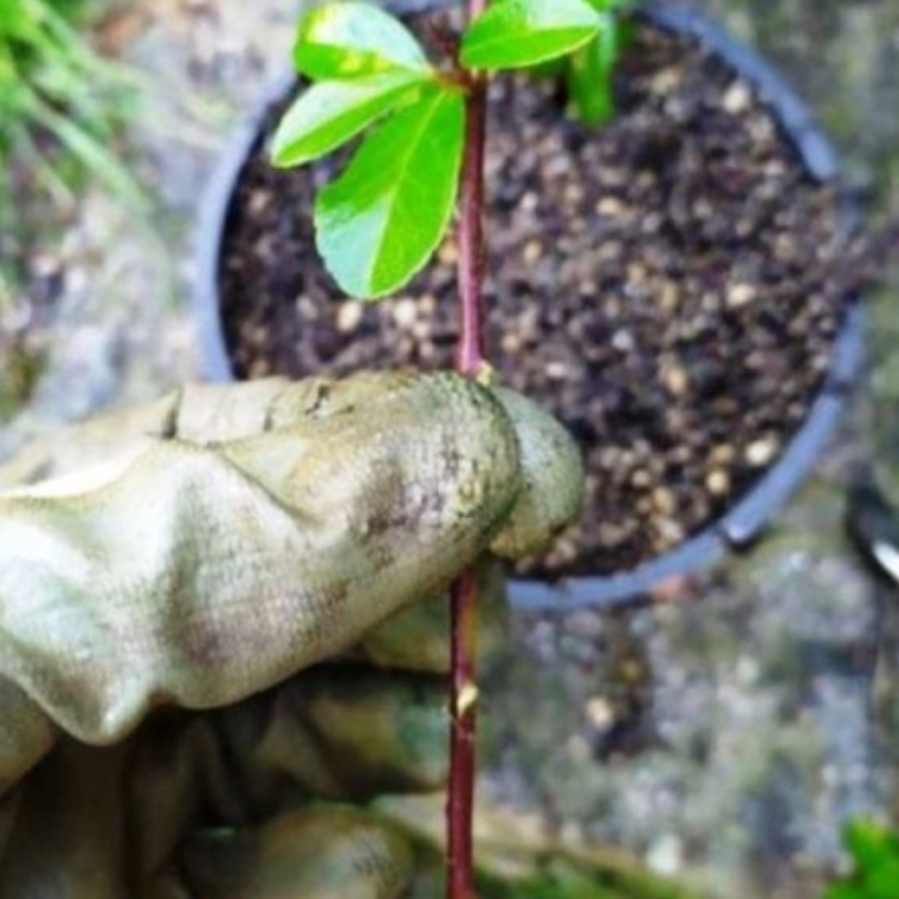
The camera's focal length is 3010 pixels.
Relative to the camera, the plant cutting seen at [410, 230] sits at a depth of 45 centimeters.
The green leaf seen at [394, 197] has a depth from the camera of 45 centimeters.
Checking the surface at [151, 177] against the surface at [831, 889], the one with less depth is the surface at [831, 889].
